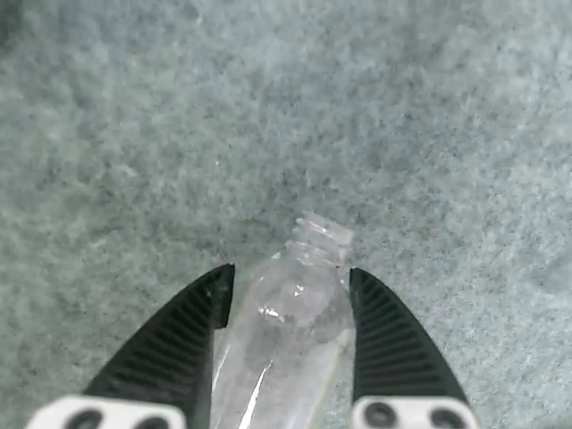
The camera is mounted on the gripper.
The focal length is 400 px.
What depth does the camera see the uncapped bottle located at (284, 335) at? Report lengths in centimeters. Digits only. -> 14.1
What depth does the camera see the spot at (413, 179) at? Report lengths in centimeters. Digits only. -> 15.0
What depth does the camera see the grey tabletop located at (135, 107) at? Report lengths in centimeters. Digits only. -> 11.9
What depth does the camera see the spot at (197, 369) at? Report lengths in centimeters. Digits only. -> 8.8
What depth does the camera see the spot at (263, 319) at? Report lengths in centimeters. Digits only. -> 13.9
